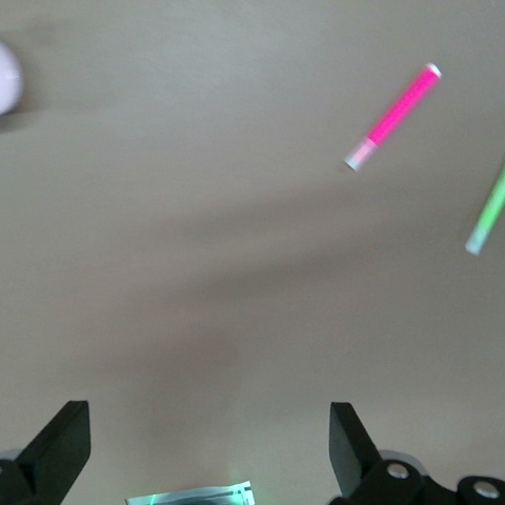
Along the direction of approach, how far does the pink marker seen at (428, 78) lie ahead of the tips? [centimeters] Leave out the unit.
29.3
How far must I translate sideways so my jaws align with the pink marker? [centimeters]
21.6 to the right
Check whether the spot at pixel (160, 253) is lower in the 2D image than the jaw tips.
no
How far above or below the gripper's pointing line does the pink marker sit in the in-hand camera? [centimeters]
23.0 up
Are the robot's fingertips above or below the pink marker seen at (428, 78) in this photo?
below
